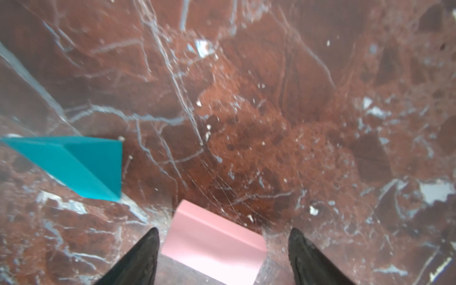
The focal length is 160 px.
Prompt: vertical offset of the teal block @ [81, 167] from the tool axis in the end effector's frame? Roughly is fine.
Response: up: 4 cm

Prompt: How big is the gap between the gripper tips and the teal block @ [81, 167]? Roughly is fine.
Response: 8 cm

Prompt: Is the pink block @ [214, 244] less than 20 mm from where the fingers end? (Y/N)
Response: Y

